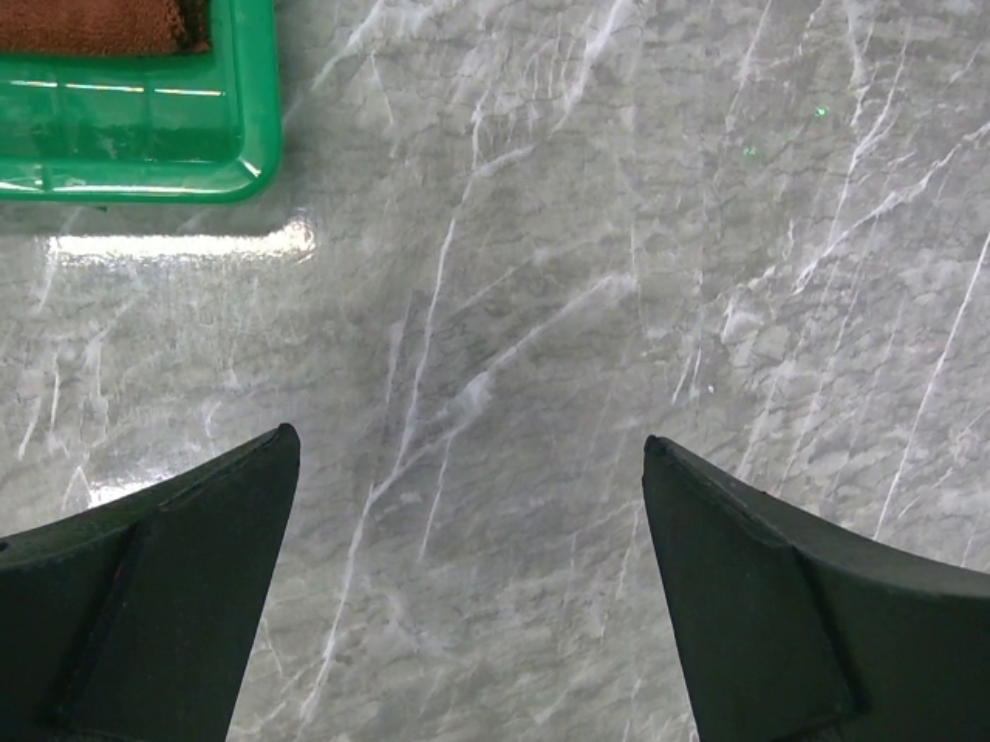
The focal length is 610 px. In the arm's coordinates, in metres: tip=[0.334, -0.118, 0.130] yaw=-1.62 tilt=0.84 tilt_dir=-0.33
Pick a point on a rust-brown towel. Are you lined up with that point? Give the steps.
Rust-brown towel: pixel (36, 27)
Going straight down, the gripper lands at: (401, 392)
Offset right in the image ≈ -0.122 m
Offset up in the image ≈ 0.128 m
Image right, in the arm's axes = (cos(yaw), sin(yaw)) = (cos(-1.62), sin(-1.62)) = (-0.049, -0.999)
Image up, in the arm's axes = (-sin(yaw), cos(yaw)) = (0.999, -0.049)
Move = offset right × image right + offset up × image up = -0.122 × (-0.049, -0.999) + 0.128 × (0.999, -0.049) = (0.134, 0.116) m
Target = tip + move = (0.334, -0.118) + (0.134, 0.116) = (0.468, -0.002) m
Distance to move = √(0.134² + 0.116²) = 0.177 m
Lined up (within 0.02 m)? 0.177 ≥ 0.02, so no
